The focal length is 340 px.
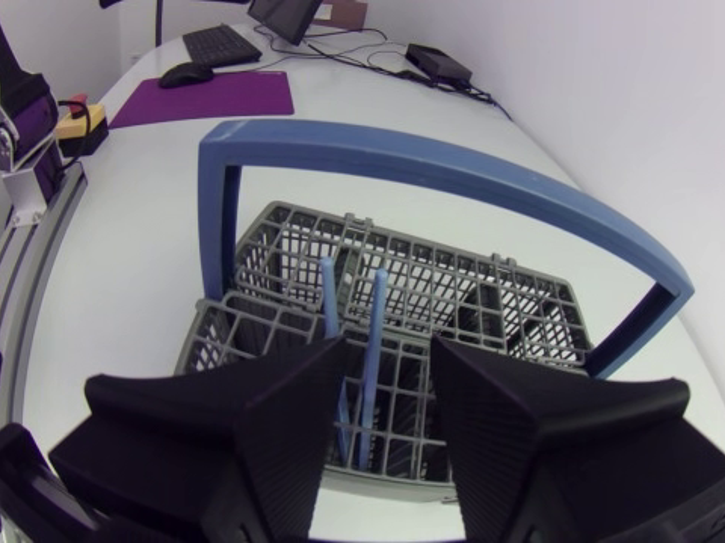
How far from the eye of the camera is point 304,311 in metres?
0.165

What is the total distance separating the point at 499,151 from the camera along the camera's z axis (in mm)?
619

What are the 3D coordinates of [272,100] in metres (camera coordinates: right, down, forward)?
(-0.174, -0.317, 0.572)

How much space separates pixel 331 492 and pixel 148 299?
22.8 centimetres

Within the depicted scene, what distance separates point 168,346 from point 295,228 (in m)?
0.161

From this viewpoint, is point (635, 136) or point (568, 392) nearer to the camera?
point (568, 392)

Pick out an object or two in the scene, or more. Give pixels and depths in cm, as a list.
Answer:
- basket (422,257): 21.4 cm

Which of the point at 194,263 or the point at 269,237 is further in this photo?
the point at 194,263

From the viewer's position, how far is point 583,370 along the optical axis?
169mm

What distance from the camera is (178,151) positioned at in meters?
0.427

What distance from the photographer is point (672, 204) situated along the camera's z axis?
410mm

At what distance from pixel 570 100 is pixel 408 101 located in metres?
0.371

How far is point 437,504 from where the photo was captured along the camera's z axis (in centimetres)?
21.1

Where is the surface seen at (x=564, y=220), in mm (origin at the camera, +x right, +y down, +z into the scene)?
(60, -15, 89)

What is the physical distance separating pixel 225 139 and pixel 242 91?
61.6cm

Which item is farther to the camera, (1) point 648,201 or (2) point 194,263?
(1) point 648,201

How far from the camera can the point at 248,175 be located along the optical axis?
416 millimetres

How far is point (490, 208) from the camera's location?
47.1 centimetres
